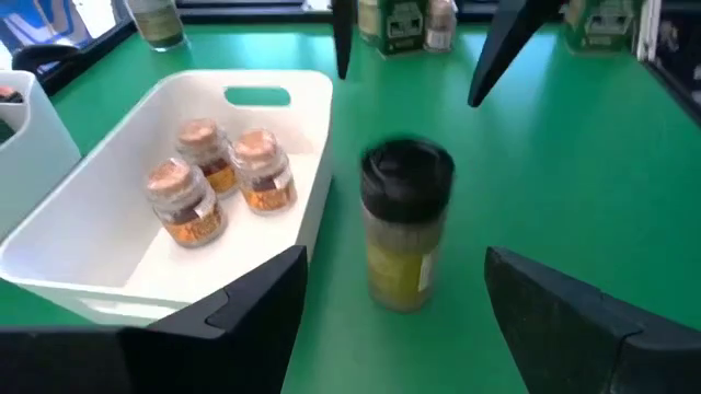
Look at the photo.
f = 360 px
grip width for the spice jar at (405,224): 3.8 centimeters
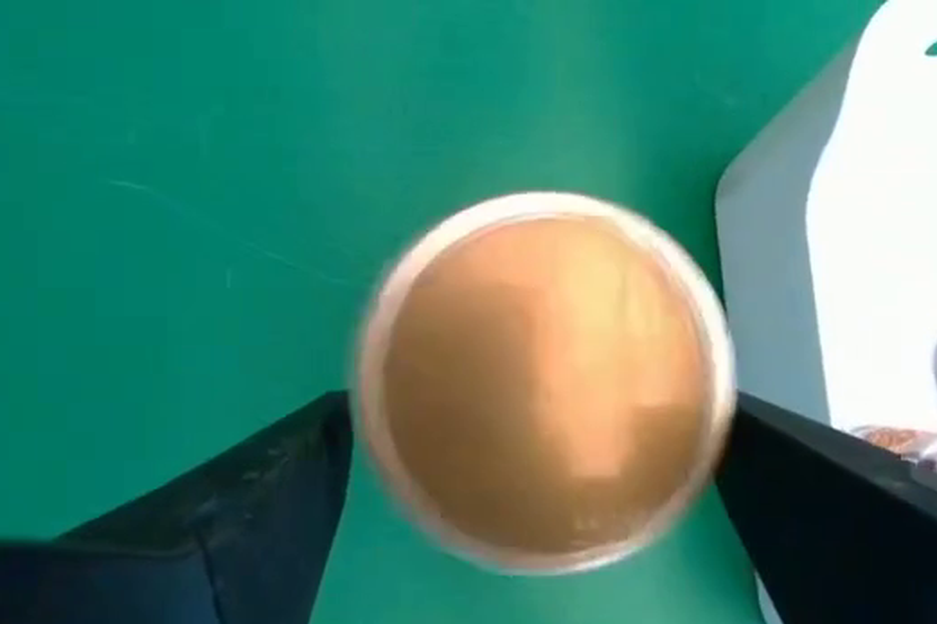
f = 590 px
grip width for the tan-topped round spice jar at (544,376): 5.7 centimeters
